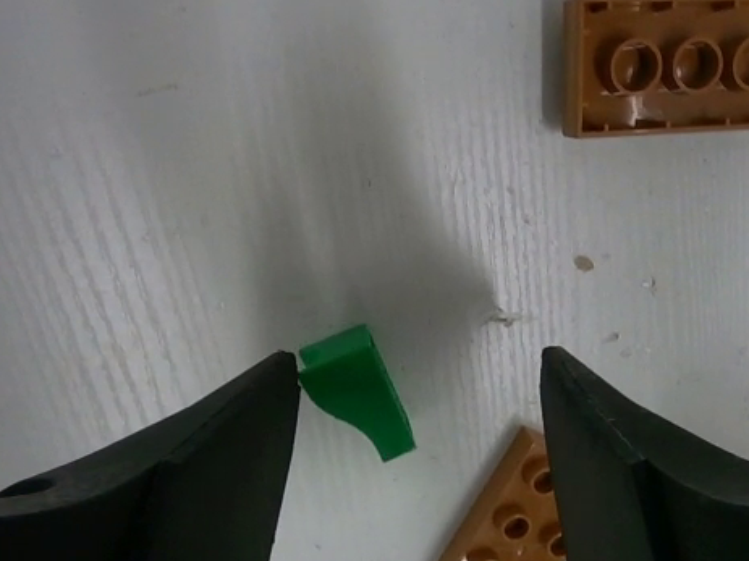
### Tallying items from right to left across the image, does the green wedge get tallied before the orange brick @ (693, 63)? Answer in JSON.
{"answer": "no"}

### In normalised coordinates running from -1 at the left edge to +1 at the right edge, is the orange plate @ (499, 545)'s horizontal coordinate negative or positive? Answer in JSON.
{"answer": "positive"}

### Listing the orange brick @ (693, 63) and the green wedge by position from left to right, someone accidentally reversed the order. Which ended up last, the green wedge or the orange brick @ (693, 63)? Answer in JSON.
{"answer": "the green wedge"}

